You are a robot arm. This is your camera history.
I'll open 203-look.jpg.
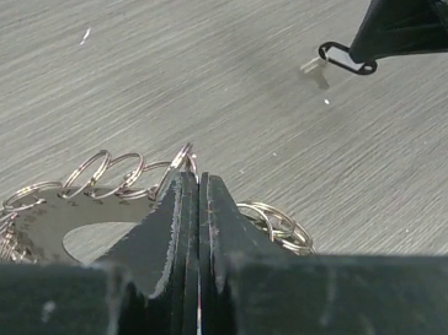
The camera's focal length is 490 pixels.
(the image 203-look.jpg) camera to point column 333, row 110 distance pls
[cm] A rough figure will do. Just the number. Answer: 45
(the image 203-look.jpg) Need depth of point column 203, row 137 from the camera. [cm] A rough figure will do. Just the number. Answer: 42
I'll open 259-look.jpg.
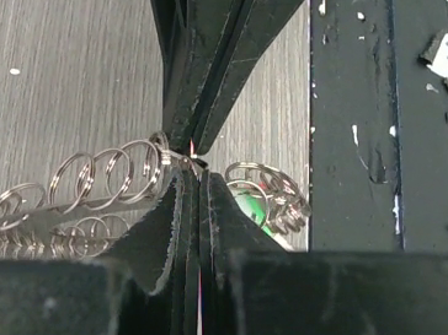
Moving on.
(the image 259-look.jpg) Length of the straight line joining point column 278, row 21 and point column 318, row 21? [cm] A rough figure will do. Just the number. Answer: 22
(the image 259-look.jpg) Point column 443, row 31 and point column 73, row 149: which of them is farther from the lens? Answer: point column 443, row 31
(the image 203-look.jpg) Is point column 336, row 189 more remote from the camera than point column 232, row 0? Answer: No
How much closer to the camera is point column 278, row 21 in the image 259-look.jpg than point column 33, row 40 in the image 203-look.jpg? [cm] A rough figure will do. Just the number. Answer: 31
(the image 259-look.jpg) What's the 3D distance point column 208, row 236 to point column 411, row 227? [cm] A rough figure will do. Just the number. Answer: 25
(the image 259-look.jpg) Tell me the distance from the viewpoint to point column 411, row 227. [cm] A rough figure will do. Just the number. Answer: 31
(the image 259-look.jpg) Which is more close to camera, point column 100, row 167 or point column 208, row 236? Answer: point column 208, row 236
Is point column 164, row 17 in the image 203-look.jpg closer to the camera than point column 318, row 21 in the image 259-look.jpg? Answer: No
